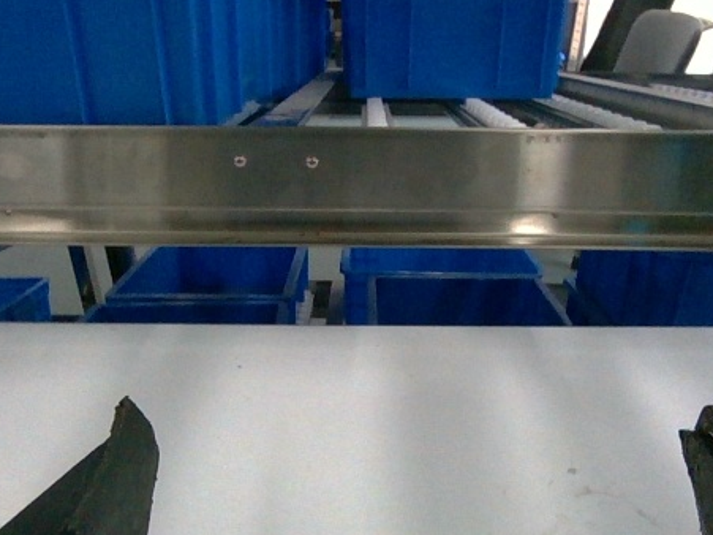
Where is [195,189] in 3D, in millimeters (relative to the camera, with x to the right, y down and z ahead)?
(-131, -63, 525)

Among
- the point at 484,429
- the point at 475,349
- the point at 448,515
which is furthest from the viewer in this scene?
the point at 475,349

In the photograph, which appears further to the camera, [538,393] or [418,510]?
[538,393]

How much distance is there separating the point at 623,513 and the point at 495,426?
0.351 feet

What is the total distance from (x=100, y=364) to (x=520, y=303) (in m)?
0.915

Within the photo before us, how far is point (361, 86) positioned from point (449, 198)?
1.642ft

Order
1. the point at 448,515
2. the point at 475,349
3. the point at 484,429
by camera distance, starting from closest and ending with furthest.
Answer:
the point at 448,515 → the point at 484,429 → the point at 475,349

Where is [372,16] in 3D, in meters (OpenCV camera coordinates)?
(0.023, -0.362, 0.935)

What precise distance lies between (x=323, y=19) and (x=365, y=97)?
8.59 inches

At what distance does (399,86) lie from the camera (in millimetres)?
977

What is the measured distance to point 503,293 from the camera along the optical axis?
127.1 centimetres

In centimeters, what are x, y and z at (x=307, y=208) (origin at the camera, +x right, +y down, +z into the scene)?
(-4.0, -4.9, 53.5)

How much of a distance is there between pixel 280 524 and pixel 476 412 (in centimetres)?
17.6

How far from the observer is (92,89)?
0.509 meters

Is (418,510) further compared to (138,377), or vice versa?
(138,377)

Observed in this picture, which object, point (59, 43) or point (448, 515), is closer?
point (448, 515)

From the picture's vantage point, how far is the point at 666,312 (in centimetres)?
88.9

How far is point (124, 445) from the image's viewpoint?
0.285 ft

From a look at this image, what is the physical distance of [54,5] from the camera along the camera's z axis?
1.590ft

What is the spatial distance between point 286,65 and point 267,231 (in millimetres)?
449

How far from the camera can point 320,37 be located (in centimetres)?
108.3

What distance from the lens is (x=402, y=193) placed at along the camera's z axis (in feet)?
1.739

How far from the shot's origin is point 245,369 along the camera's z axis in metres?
0.531
